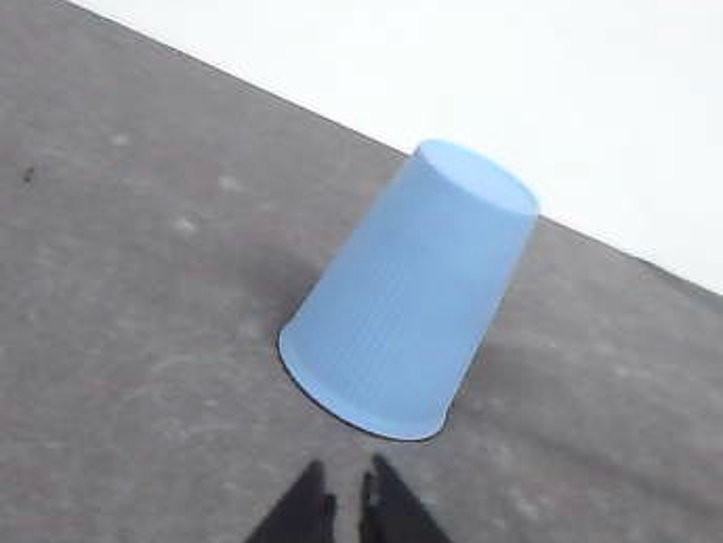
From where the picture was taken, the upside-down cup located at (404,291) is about 38.2 centimeters away.
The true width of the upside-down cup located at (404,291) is 7.0 centimeters.
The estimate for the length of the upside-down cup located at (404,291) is 12.5 centimeters.
